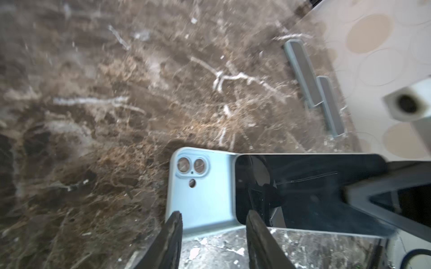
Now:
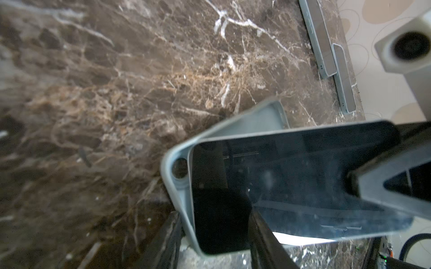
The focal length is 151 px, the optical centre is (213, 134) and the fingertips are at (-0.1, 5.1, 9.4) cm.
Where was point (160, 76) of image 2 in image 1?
[175, 130]
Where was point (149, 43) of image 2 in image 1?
[167, 108]
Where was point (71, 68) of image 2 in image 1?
[121, 134]
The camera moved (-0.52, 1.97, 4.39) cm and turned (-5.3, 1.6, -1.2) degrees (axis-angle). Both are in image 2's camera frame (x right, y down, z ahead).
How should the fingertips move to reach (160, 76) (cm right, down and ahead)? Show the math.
Same point in image 1: (175, 130)
Lens distortion: small, but non-square pixels can throw off triangulation
Estimated depth ≈ 10.7 cm
Right of the camera ≈ -3.8 cm
Down from the camera ≈ -3.8 cm
From the fingertips = (right, down, depth) - fingertips = (-3.8, -3.8, 10.7) - (-0.1, 5.1, 9.4) = (-3.7, -8.9, 1.3) cm
Would closing now pinch that exact spot? no
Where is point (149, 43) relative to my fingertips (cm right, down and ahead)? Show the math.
Same point in image 1: (167, 108)
Lens distortion: small
With the camera's turn undone = (167, 108) rotated by (5.3, -1.6, 1.2) degrees = (162, 92)
Disparity in y = 92 - 43 = 49 px
Pixels from centre = 92 - 134 = -42 px
Depth = (focal length · move down - pixels from centre · move ahead) / disparity = (151 · 1.97 - (-42) · 4.39) / 49 = (297.47 - (-184.38)) / 49 = 481.85 / 49 = 9.8 cm
Right of the camera ≈ -4.2 cm
Down from the camera ≈ -5.5 cm
From the fingertips = (right, down, depth) - fingertips = (-4.2, -5.5, 9.8) - (-0.1, 5.1, 9.4) = (-4.1, -10.6, 0.4) cm
Would closing now pinch that exact spot? no
